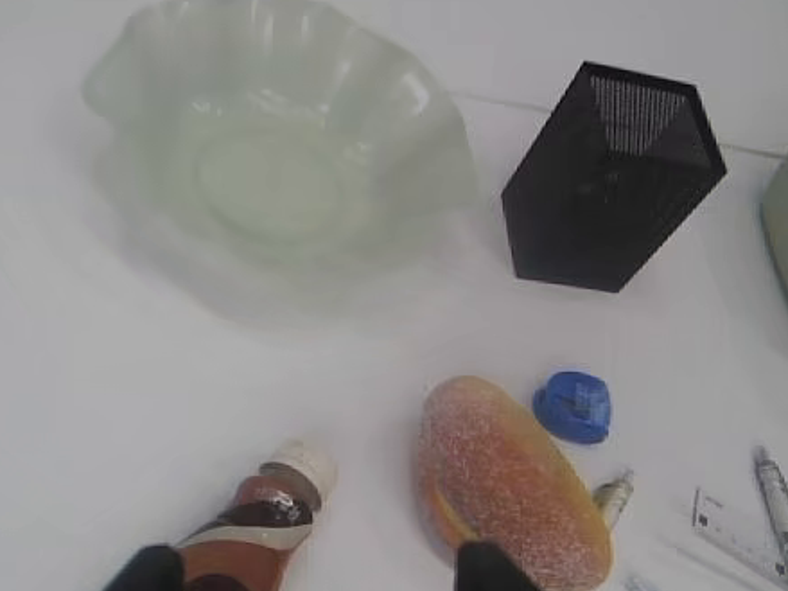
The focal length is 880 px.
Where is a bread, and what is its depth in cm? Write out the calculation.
Pixel: (492, 476)
Edge pixels: (445, 541), (561, 452)
Size in pixels = √((561 - 445)² + (541 - 452)²) = 146 px
Actual size ≈ 6.7 cm
Distance from the camera = focal length · actual size / size in pixels = 880 · 6.7 / 146 = 40.4 cm
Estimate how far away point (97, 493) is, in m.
0.40
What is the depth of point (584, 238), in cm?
50.5
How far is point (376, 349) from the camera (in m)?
0.48
